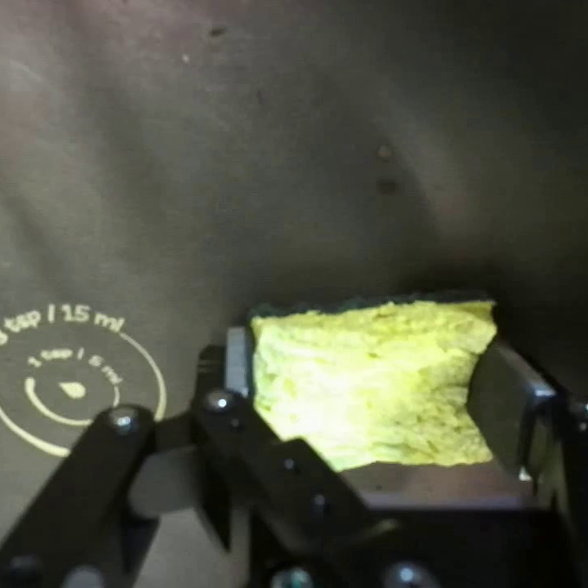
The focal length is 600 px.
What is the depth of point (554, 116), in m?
0.14
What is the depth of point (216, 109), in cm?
14.3
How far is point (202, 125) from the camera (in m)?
0.14
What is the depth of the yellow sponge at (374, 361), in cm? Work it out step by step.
Actual size ≈ 4.2 cm
Edges: (372, 306), (380, 462)
Apparent size = √((380 - 372)² + (462 - 306)²) = 156 px
Depth = focal length × actual size / apparent size = 600 × 4.2 / 156 = 16.2 cm
